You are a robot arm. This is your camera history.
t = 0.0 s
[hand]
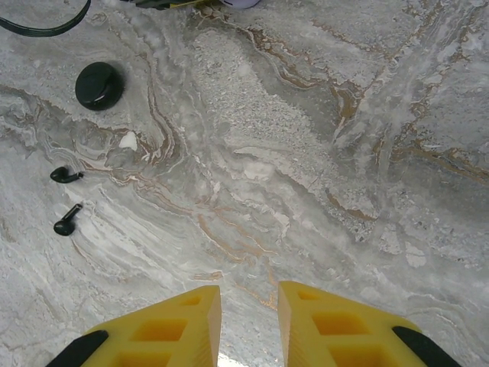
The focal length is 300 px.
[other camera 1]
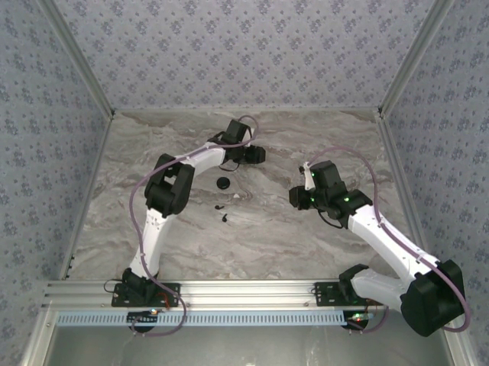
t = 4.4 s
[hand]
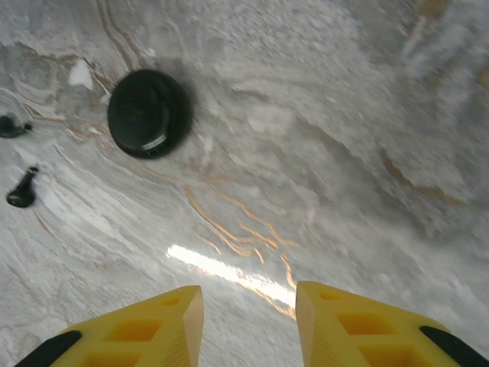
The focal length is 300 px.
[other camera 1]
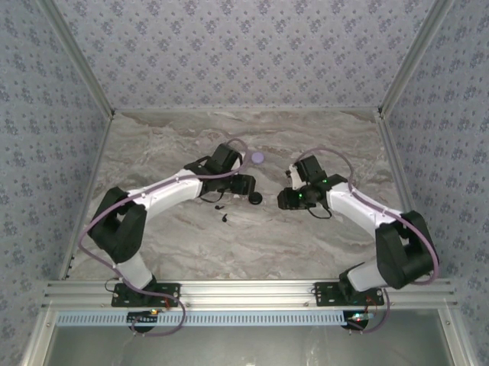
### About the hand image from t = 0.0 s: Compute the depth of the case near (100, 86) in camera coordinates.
The depth is 28.5 centimetres.

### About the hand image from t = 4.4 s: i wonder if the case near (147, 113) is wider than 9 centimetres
Nope.

